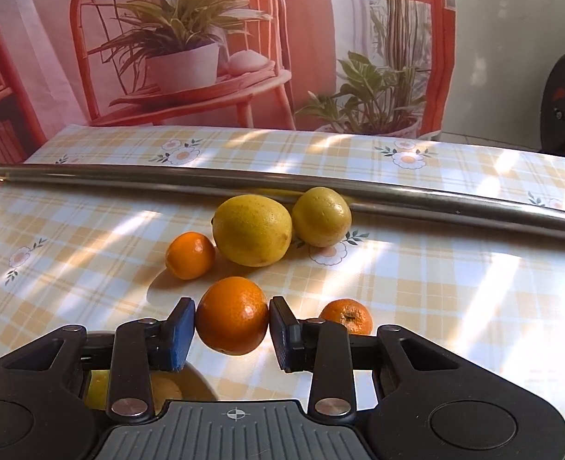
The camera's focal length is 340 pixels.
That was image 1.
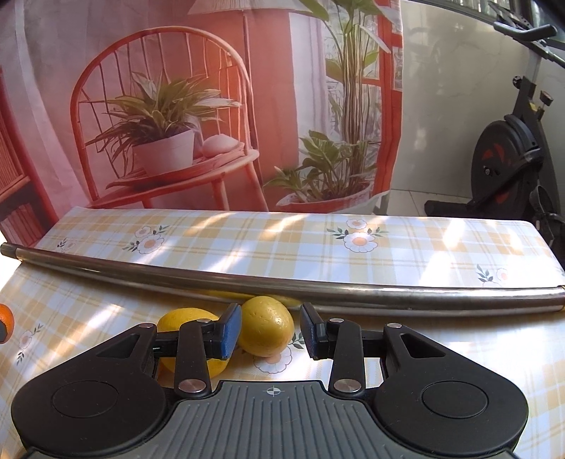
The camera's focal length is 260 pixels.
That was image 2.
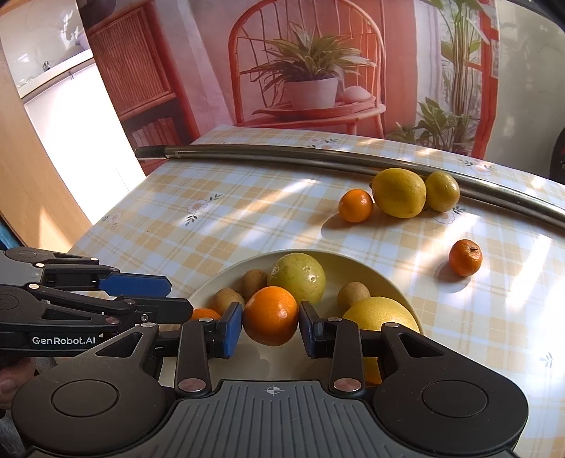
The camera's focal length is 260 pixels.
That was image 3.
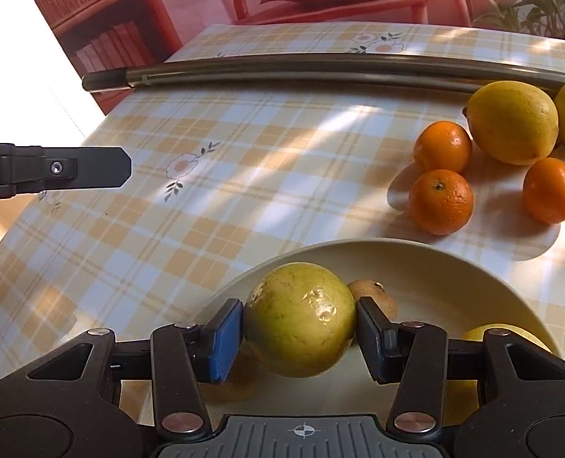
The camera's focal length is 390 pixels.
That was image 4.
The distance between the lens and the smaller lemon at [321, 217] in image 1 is 26 centimeters.
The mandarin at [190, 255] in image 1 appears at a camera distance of 26 centimeters.
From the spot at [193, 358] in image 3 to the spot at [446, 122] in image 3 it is 95 centimeters.
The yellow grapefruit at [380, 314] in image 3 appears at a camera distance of 15 centimeters.
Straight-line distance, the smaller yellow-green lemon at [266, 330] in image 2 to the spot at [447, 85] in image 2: 130 centimeters.
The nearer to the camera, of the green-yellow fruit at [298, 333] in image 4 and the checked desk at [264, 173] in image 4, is the green-yellow fruit.
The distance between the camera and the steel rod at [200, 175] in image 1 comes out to 33 centimeters.
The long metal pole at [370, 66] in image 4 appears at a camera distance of 31 centimeters.
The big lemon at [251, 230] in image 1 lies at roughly 25 centimeters from the camera.
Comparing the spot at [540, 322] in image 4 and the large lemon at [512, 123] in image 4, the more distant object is the large lemon at [512, 123] in image 4.
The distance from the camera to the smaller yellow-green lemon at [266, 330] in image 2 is 18 centimeters.
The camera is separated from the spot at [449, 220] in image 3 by 26 centimeters.
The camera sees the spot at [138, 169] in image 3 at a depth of 74 centimeters.
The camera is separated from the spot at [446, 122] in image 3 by 66 centimeters.
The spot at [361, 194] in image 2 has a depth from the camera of 83 centimeters.
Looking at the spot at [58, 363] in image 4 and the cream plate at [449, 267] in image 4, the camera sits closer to the spot at [58, 363] in image 4.
